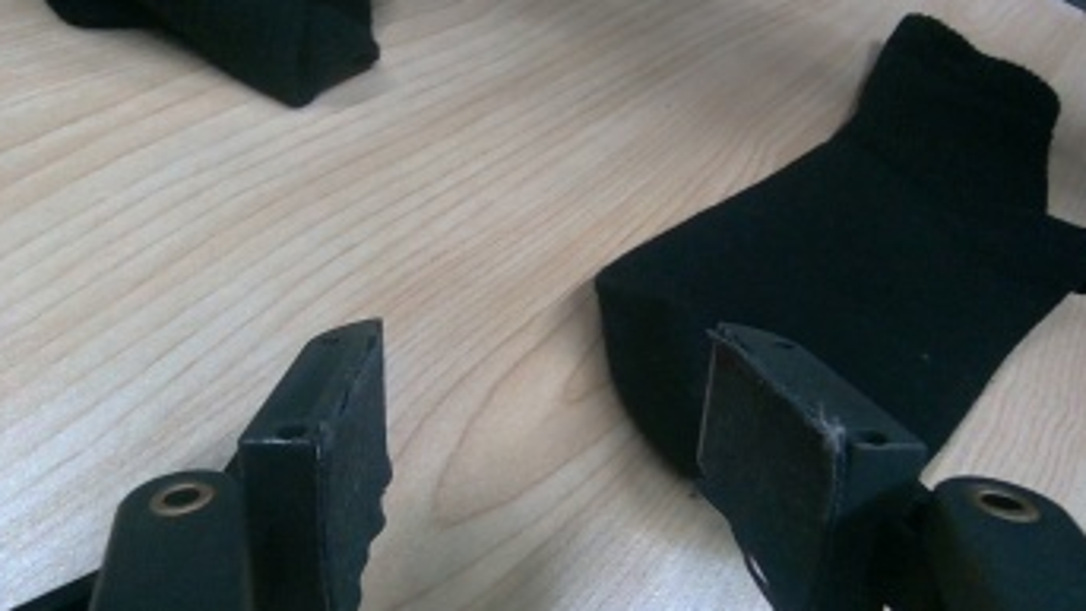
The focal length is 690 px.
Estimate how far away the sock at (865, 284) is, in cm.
19.0
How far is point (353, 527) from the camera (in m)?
0.082
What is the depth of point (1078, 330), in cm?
20.5
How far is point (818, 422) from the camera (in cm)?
7.4
